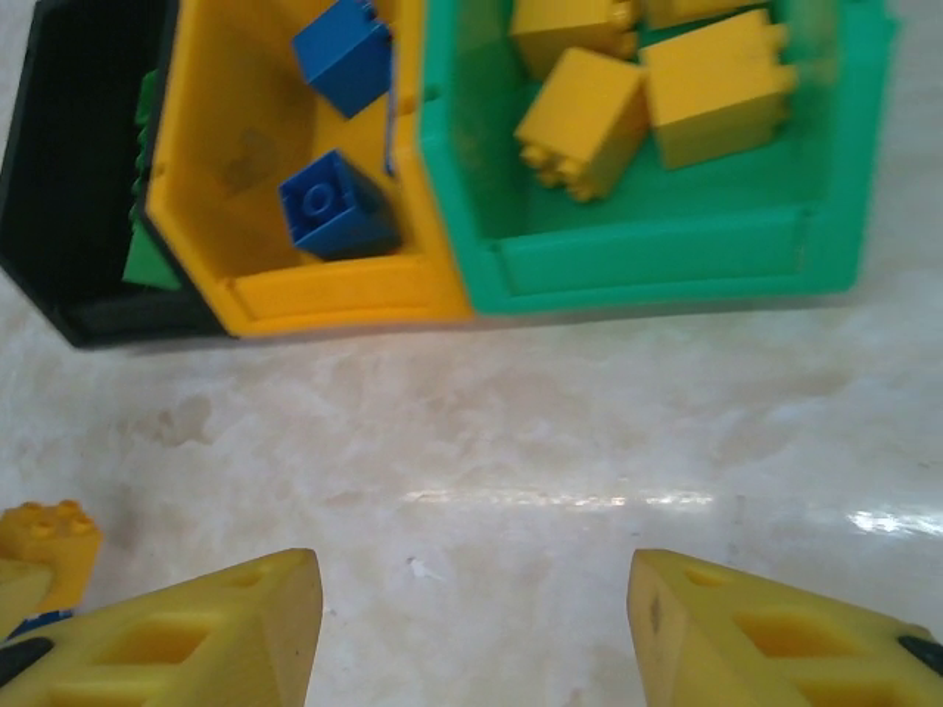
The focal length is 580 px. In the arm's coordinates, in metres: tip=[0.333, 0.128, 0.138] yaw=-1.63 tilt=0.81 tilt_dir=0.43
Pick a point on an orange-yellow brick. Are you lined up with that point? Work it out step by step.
Orange-yellow brick: pixel (56, 536)
Going straight down, the gripper lands at: (631, 535)
Gap right in the picture ≈ -0.248 m
Gap up in the picture ≈ -0.003 m
Picture right, in the arm's axes = (cos(yaw), sin(yaw)) = (cos(-1.63), sin(-1.63)) = (-0.059, -0.998)
Picture up, in the arm's axes = (-sin(yaw), cos(yaw)) = (0.998, -0.059)
Move = gap right · picture right + gap up · picture up = -0.248 · (-0.059, -0.998) + (-0.003) · (0.998, -0.059) = (0.012, 0.248) m
Goal = tip + move = (0.333, 0.128) + (0.012, 0.248) = (0.345, 0.376) m
Distance to move = √(0.012² + 0.248²) = 0.248 m
Lined up (within 0.02 m)? 0.248 ≥ 0.02, so no
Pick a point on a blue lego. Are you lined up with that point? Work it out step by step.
Blue lego: pixel (345, 47)
Going straight down, the gripper lands at: (631, 535)
Gap right in the picture ≈ -0.104 m
Gap up in the picture ≈ 0.213 m
Picture right, in the arm's axes = (cos(yaw), sin(yaw)) = (cos(-1.63), sin(-1.63)) = (-0.059, -0.998)
Picture up, in the arm's axes = (-sin(yaw), cos(yaw)) = (0.998, -0.059)
Move = gap right · picture right + gap up · picture up = -0.104 · (-0.059, -0.998) + 0.213 · (0.998, -0.059) = (0.219, 0.091) m
Goal = tip + move = (0.333, 0.128) + (0.219, 0.091) = (0.552, 0.219) m
Distance to move = √(0.219² + 0.091²) = 0.237 m
Lined up (within 0.02 m)? 0.237 ≥ 0.02, so no
